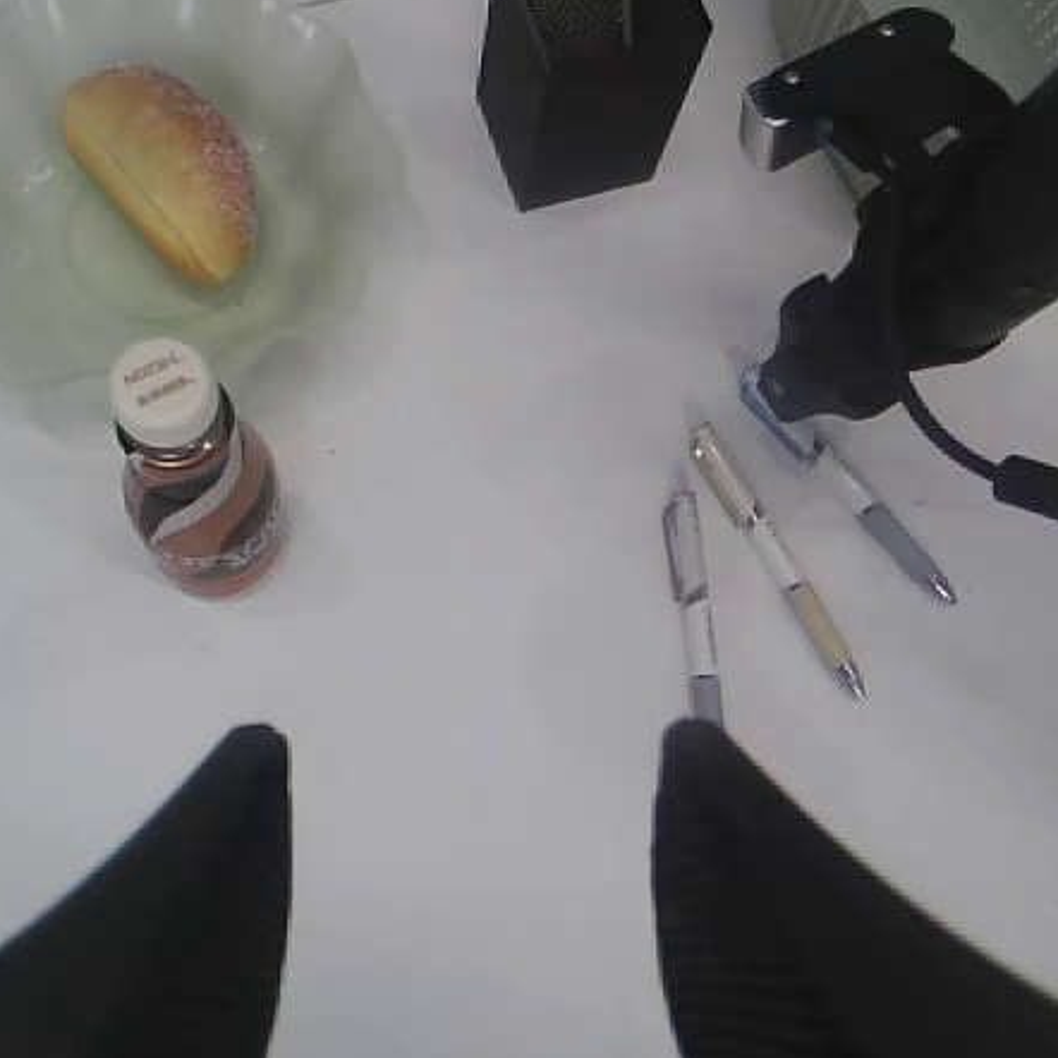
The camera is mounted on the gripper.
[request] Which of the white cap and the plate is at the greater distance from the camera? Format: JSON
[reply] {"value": "plate"}
